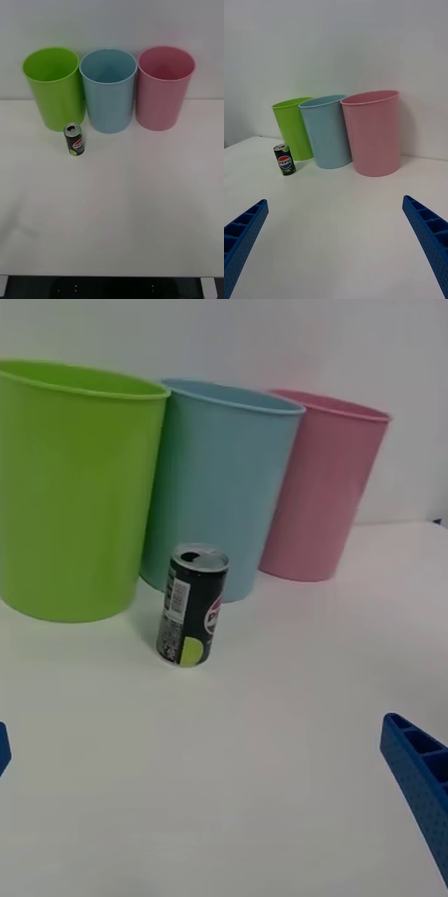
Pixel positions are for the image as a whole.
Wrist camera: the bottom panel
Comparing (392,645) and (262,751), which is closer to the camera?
(262,751)

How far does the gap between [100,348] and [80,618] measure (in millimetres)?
294

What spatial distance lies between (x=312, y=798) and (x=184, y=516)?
1.008ft

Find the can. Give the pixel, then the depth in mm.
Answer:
[192, 604], 431 mm

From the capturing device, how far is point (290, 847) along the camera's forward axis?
0.312 meters

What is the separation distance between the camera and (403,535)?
37.36 inches

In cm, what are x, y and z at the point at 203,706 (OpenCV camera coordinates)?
(-1.7, 9.0, 41.7)

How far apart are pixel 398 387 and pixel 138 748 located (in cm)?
73.0

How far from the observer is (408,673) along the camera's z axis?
1.712ft

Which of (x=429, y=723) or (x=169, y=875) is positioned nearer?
(x=169, y=875)

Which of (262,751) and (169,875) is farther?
(262,751)

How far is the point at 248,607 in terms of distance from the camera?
0.595 metres

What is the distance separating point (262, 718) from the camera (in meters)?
0.416

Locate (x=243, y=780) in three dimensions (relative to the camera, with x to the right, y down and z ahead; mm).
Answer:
(13, 128, 351)

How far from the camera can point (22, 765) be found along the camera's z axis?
326 mm

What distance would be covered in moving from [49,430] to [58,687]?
0.687 ft

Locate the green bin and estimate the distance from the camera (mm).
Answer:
[72,489], 422 mm

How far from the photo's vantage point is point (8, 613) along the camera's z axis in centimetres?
48.5

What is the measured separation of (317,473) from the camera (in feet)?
1.999
